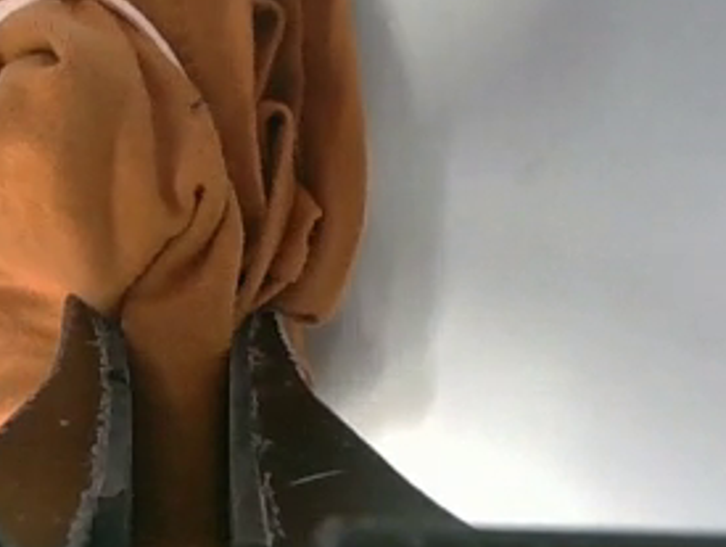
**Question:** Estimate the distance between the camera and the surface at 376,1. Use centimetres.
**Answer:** 15.4

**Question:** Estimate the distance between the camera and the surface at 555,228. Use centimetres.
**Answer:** 15.9

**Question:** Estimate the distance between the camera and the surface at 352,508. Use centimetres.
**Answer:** 8.0

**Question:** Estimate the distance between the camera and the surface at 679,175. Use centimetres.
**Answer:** 14.7

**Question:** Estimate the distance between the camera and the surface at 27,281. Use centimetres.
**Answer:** 13.2

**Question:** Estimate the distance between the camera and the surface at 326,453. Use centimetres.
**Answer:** 9.1

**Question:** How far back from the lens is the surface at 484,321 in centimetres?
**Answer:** 17.2

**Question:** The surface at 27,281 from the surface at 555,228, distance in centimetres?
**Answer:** 7.7

